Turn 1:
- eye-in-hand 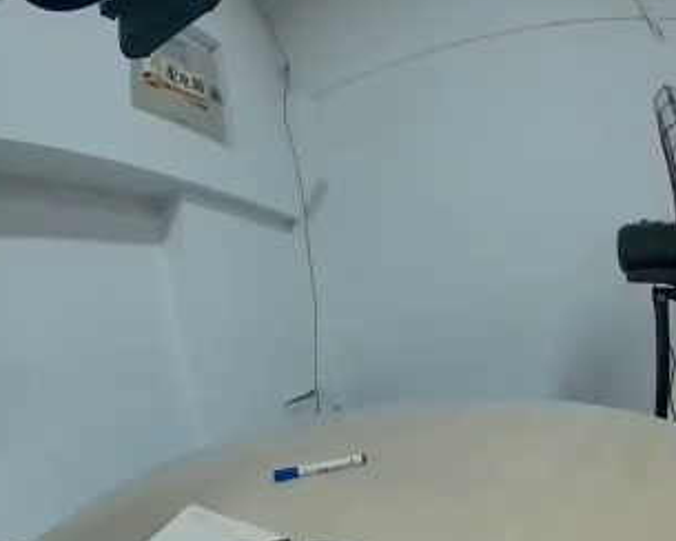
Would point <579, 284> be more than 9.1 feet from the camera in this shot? no
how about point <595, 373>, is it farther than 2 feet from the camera yes
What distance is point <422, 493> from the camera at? 1.2 feet
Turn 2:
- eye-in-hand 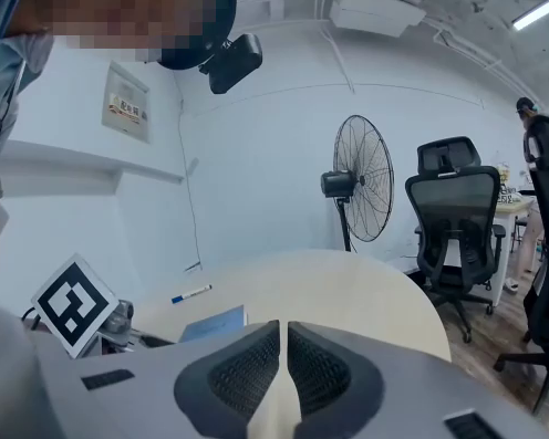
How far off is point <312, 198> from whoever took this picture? 5.3 feet
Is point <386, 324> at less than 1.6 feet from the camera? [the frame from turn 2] yes
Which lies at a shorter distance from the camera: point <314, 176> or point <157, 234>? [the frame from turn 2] point <157, 234>
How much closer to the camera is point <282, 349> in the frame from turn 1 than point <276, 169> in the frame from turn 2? 0.8 feet
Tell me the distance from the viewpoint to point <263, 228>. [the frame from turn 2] 5.5 feet
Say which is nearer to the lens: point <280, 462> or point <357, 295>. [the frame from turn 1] point <280, 462>
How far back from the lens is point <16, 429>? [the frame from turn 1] 1.6 feet
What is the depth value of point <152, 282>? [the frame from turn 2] 3.1 feet
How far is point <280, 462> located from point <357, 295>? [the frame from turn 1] 3.8 feet
